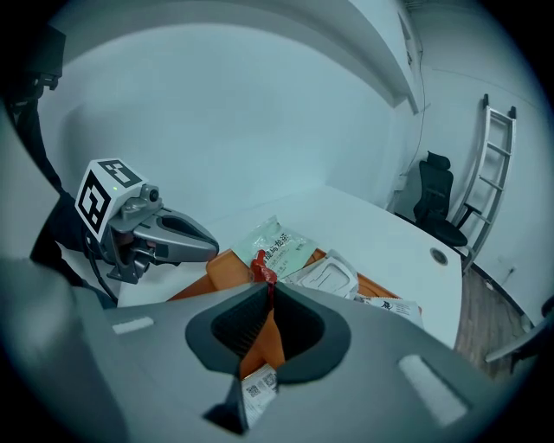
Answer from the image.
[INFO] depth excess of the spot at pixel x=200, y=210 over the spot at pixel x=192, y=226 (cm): 16.9
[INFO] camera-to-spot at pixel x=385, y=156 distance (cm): 95.8
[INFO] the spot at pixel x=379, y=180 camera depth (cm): 109.6
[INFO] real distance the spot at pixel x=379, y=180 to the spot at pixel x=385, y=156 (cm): 24.9
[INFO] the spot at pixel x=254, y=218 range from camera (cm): 39.0
